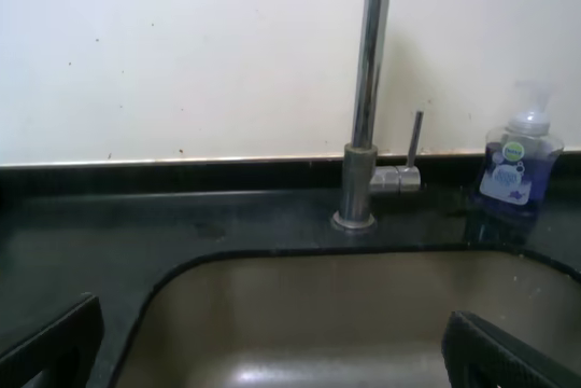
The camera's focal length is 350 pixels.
Say right or left: where are the gripper jaws relative to the faucet at (367, 108) in the photo?
=> Left.
Need to move the gripper toward the soap bottle at (516, 162) — which way sideways should it go?
=> Right.
would the gripper's fingertips end up short of the soap bottle at (516, 162) after going 70cm forward?
=> Nope.
